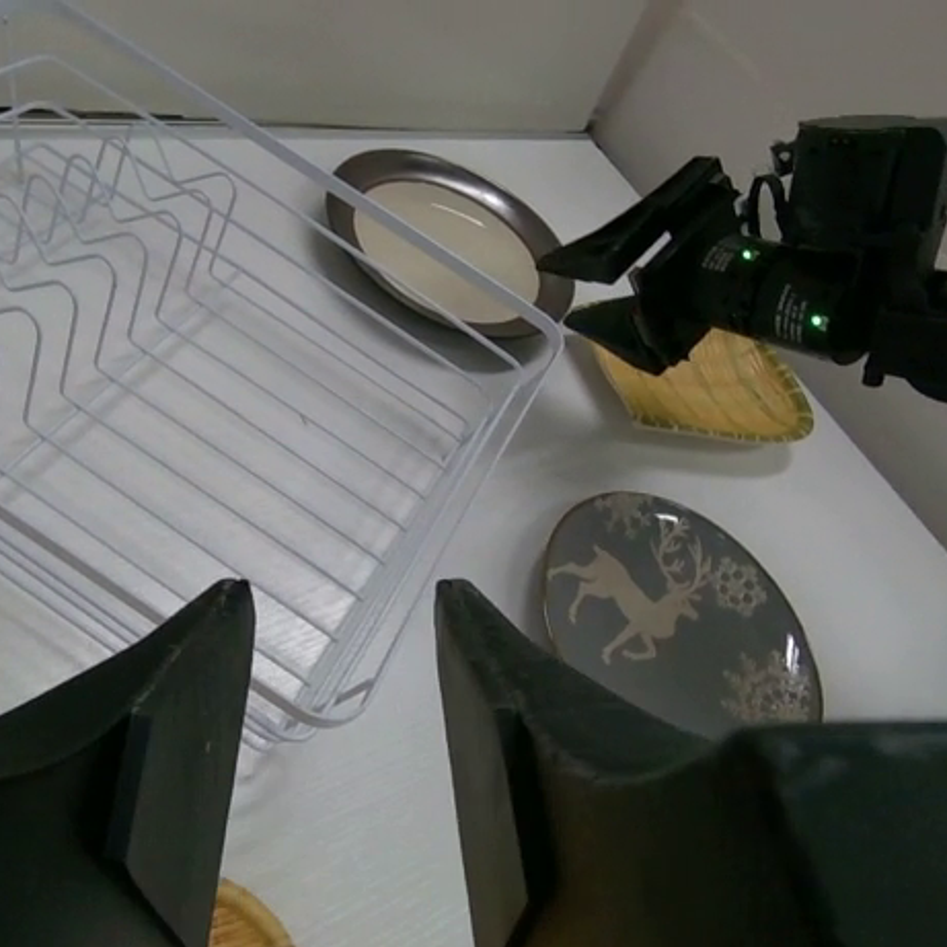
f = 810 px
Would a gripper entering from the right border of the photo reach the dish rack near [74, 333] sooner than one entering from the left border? no
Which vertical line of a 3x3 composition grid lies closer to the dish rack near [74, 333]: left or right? left
